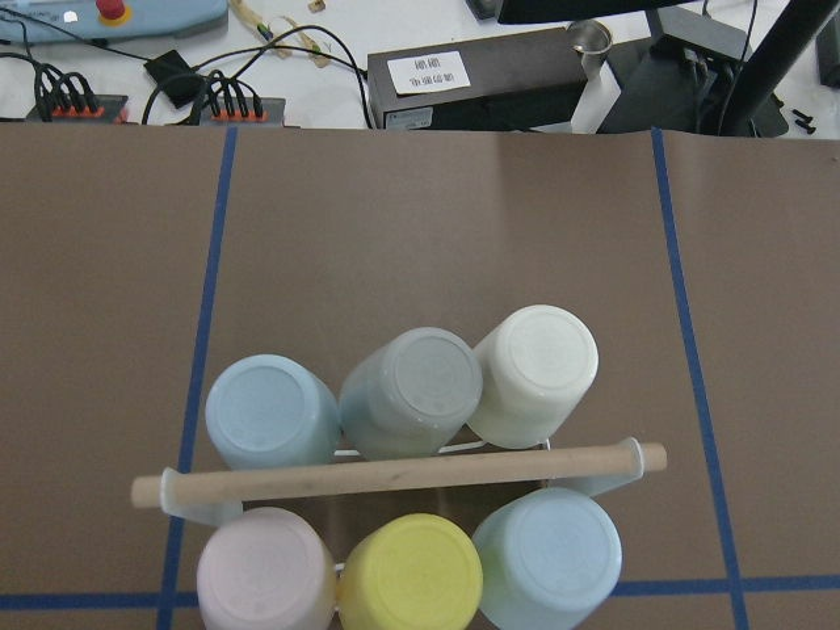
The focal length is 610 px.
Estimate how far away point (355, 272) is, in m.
0.510
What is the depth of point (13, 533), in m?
0.420
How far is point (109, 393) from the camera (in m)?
0.461
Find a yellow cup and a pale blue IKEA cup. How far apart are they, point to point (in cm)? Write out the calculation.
Yellow cup: pixel (412, 576), depth ≈ 27.6 cm
Pale blue IKEA cup: pixel (549, 547), depth ≈ 28.5 cm
Gap across the image ≈ 6.5 cm
Depth gap = 28.5 - 27.6 = 0.9 cm
Straight-line distance = sqrt(gap across the image^2 + depth gap^2) = sqrt(6.5^2 + 0.9^2) = 6.6 cm
